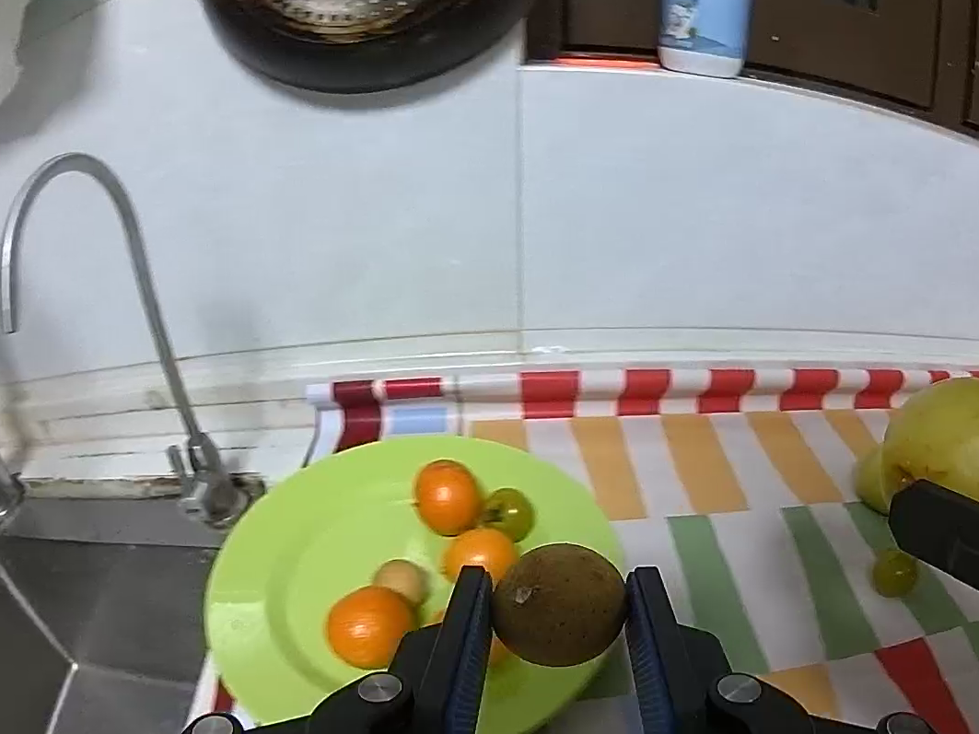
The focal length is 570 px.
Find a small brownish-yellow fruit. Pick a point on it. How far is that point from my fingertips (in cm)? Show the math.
Where the fingertips would meet: at (557, 586), depth ~ 13.1 cm
Small brownish-yellow fruit: at (562, 600), depth ~ 10.8 cm
Forward = object depth - fingertip depth = 10.8 - 13.1 = -2.3 cm
Right of the fingertips ~ 0.1 cm
Down from the fingertips ~ -0.3 cm
Straight-line distance = sqrt(forward**2 + right**2 + down**2) = sqrt((-2.3)**2 + 0.1**2 + (-0.3)**2) = 2.3 cm
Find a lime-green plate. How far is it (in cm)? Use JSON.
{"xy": [316, 538], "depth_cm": 30.5}
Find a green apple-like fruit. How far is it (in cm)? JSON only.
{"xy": [966, 434], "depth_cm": 11.7}
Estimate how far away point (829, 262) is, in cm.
38.7
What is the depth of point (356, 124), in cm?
30.1
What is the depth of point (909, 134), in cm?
32.5
